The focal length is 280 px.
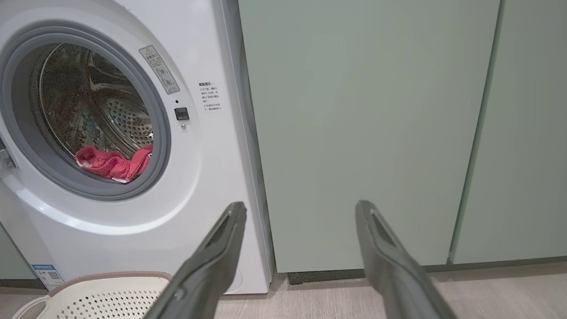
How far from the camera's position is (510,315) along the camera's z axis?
566 millimetres

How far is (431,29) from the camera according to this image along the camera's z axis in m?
0.454

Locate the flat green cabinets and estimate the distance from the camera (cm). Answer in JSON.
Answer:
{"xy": [366, 103], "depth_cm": 50.5}

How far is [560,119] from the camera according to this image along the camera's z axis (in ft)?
1.600

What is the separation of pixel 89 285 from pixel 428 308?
80.2cm

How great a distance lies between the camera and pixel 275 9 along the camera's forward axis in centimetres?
46.0

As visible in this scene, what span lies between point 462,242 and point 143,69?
0.765 m

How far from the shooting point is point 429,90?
1.605 ft

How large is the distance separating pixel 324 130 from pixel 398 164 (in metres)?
0.168

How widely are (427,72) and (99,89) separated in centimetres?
76.2

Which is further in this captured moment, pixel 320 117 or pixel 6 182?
pixel 6 182

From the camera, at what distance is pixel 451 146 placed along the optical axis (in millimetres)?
524

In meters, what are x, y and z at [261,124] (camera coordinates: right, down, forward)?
(-0.041, -0.064, 0.531)

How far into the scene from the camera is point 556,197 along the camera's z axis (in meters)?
0.547

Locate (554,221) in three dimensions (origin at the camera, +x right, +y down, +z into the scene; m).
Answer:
(0.624, 0.139, 0.567)

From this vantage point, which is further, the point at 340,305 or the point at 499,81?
the point at 340,305

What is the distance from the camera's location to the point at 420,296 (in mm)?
62
